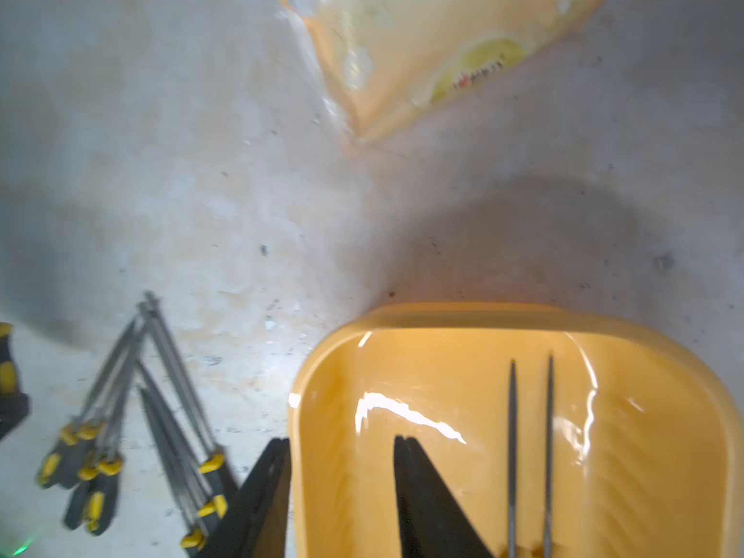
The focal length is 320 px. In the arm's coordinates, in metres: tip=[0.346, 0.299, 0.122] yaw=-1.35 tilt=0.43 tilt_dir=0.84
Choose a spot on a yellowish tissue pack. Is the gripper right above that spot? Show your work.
Yellowish tissue pack: pixel (397, 50)
Going straight down, the gripper lands at: (378, 340)
Gap right in the picture ≈ 0.010 m
Gap up in the picture ≈ 0.133 m
Picture right, in the arm's axes = (cos(yaw), sin(yaw)) = (cos(-1.35), sin(-1.35)) = (0.219, -0.976)
Picture up, in the arm's axes = (-sin(yaw), cos(yaw)) = (0.976, 0.219)
Move = gap right × picture right + gap up × picture up = 0.010 × (0.219, -0.976) + 0.133 × (0.976, 0.219) = (0.132, 0.019) m
Target = tip + move = (0.346, 0.299) + (0.132, 0.019) = (0.478, 0.318) m
Length of the move = √(0.132² + 0.019²) = 0.133 m
Lined up (within 0.02 m)? 0.133 ≥ 0.02, so no
